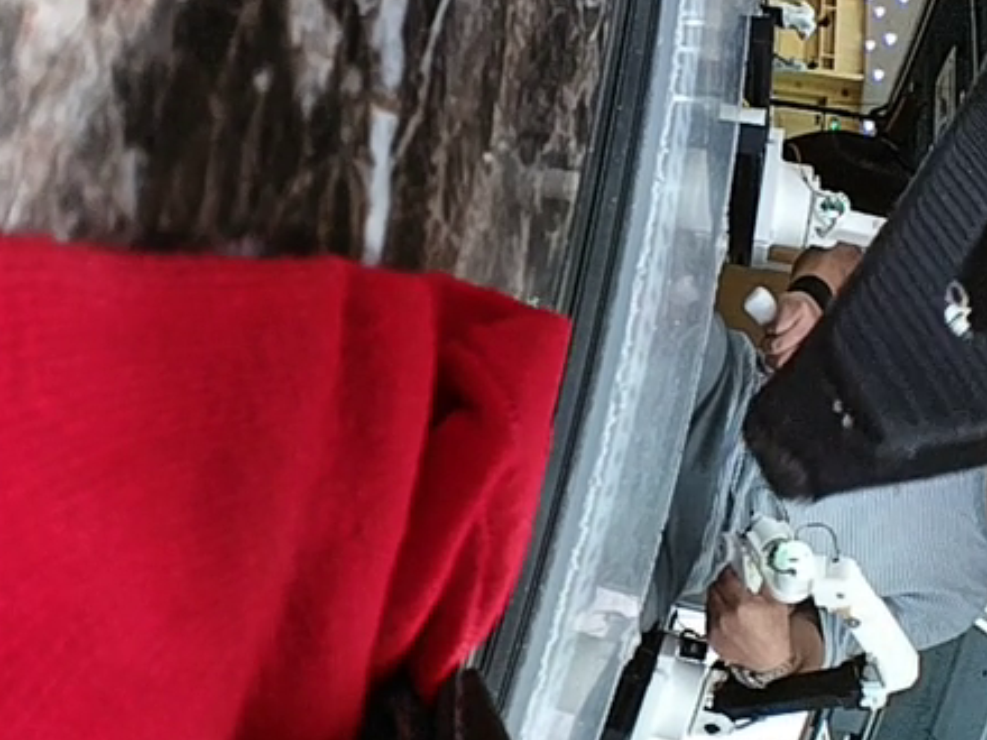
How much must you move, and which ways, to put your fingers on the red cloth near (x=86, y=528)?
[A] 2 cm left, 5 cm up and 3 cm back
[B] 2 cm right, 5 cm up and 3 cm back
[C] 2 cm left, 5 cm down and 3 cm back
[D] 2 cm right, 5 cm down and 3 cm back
A
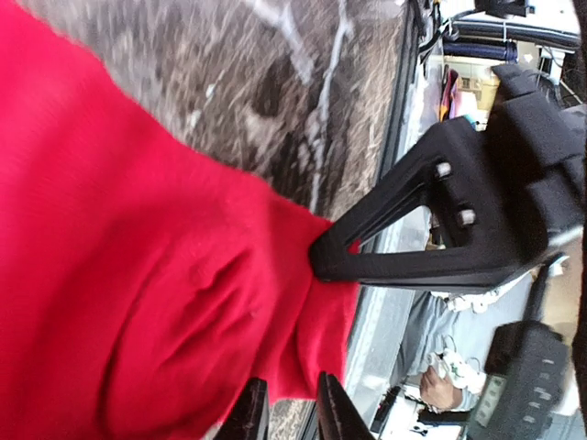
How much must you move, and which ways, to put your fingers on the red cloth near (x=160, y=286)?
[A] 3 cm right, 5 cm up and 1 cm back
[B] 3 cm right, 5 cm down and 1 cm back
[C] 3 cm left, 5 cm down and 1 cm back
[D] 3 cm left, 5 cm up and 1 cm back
D
